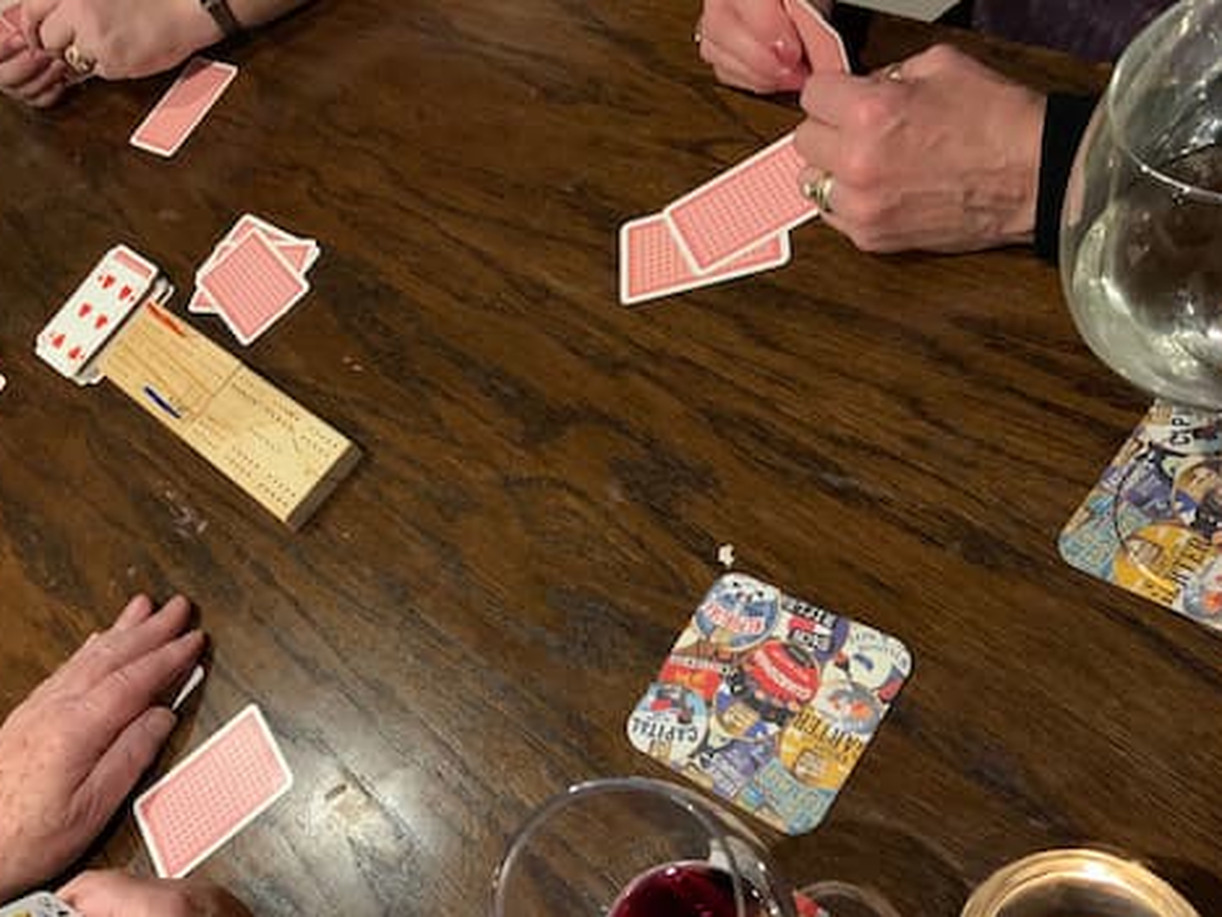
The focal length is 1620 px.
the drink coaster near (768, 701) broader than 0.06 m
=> yes
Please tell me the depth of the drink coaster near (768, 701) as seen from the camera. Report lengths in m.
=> 0.618 m
